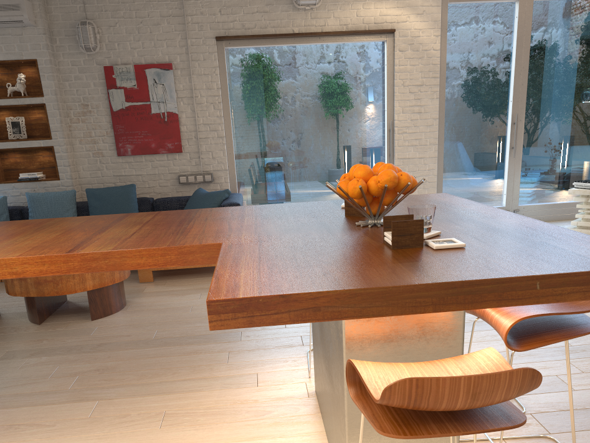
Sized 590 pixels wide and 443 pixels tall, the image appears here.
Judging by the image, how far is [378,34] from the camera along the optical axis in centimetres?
665

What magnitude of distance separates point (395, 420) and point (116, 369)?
7.65 feet

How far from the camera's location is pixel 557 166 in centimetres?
711

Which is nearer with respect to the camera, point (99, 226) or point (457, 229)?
point (457, 229)

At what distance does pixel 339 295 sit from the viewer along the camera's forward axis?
1212 millimetres

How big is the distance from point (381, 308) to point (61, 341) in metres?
3.07

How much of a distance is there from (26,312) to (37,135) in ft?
9.16

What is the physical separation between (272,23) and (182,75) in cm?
116

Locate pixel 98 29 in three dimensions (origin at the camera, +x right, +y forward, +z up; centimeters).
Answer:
(-212, 638, 204)

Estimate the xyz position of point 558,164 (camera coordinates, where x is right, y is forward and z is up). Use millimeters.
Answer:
(3359, 7105, 712)

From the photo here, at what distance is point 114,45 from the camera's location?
6.42 m

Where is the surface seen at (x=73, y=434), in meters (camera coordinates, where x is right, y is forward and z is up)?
(-1.02, 2.38, -0.97)

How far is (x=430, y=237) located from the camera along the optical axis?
1.74m

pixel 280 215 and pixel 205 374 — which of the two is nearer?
pixel 280 215

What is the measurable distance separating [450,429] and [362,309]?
13.0 inches

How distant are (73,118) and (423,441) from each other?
5.94 metres

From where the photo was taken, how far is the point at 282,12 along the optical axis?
21.4ft

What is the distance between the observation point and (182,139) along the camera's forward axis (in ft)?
21.7

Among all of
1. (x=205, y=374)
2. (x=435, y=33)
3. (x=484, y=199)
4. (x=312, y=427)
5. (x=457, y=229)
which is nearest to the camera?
(x=457, y=229)

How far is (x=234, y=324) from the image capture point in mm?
1202

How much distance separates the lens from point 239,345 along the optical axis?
337 cm

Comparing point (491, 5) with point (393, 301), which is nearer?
point (393, 301)

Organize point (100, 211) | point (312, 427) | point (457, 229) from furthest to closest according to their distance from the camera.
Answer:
point (100, 211)
point (312, 427)
point (457, 229)
